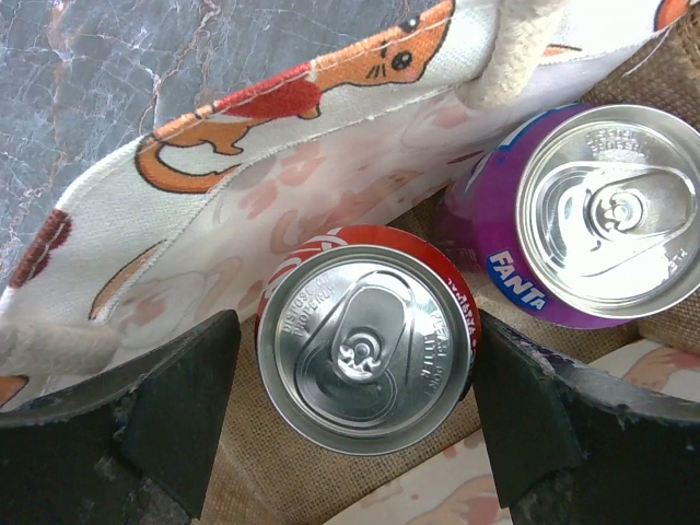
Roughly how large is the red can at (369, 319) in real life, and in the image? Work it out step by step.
Actual size: about 6.0 cm
Edge pixels: (341, 452), (389, 227)
Size in pixels = sqrt((389 - 341)^2 + (452 - 227)^2) = 230 px
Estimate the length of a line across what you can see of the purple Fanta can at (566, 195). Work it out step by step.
Actual size: about 5.9 cm
Edge pixels: (566, 106), (566, 326)
Size in pixels = 326 - 106 = 220 px
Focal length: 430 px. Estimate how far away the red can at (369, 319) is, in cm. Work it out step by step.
Distance = focal length * actual size / size in pixels = 430 * 6.0 / 230 = 11.2 cm
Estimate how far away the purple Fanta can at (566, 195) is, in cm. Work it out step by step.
Distance = focal length * actual size / size in pixels = 430 * 5.9 / 220 = 11.5 cm
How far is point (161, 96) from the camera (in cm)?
22.0
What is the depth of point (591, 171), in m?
0.107
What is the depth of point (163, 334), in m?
0.135
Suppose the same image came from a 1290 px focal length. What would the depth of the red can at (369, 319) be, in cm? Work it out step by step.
Distance = focal length * actual size / size in pixels = 1290 * 6.0 / 230 = 33.7 cm
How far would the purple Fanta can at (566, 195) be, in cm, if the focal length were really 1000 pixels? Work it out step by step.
Distance = focal length * actual size / size in pixels = 1000 * 5.9 / 220 = 26.8 cm
